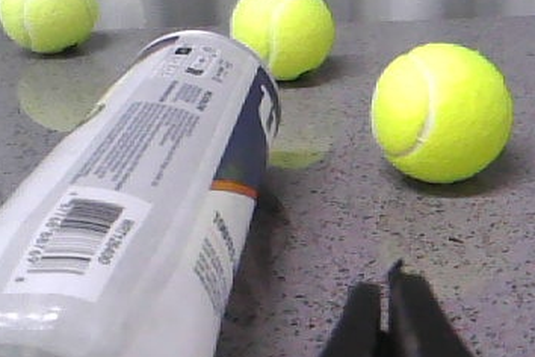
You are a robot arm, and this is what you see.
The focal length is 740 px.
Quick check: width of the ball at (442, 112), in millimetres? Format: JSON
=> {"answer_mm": 66}
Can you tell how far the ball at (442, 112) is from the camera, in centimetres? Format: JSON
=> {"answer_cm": 32.8}
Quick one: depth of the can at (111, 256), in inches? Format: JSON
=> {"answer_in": 7.4}
